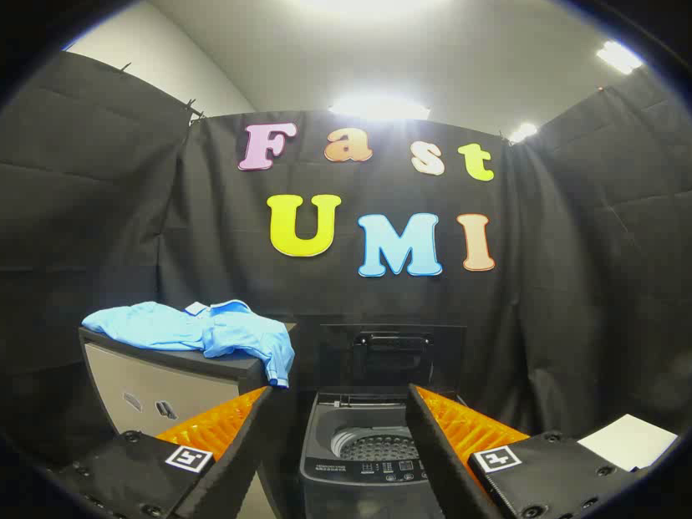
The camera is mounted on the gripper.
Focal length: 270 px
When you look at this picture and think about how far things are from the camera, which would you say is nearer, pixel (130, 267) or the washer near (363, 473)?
Going with the washer near (363, 473).
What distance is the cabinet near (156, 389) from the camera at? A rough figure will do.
It's roughly 29 cm from the lens.
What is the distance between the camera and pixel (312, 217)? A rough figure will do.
116 cm or so.
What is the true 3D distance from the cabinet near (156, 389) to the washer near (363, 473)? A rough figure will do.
I'd say 38 cm.
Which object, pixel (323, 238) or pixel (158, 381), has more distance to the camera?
Farther: pixel (323, 238)
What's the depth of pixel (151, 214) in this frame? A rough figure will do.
94 cm or so.
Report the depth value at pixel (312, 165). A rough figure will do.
118 cm from the camera.
